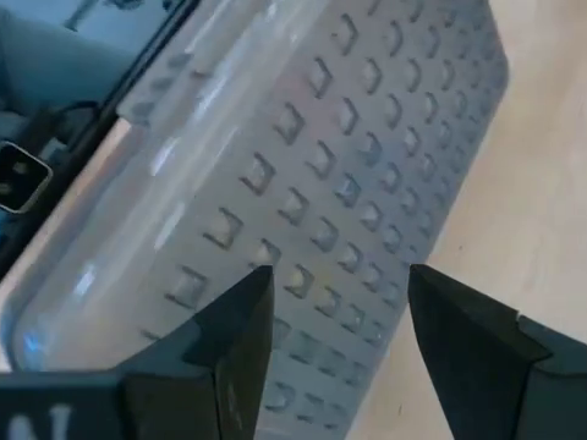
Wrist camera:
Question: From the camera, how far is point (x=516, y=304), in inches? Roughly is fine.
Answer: Approx. 7 inches.

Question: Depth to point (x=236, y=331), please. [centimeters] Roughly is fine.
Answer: Approx. 7 centimeters.

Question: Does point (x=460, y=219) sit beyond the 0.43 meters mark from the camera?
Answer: No.

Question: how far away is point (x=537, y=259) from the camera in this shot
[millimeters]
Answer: Approx. 197 millimeters.

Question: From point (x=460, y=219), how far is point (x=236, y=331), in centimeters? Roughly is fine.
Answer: Approx. 18 centimeters.

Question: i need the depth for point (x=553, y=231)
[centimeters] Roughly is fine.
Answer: Approx. 20 centimeters.

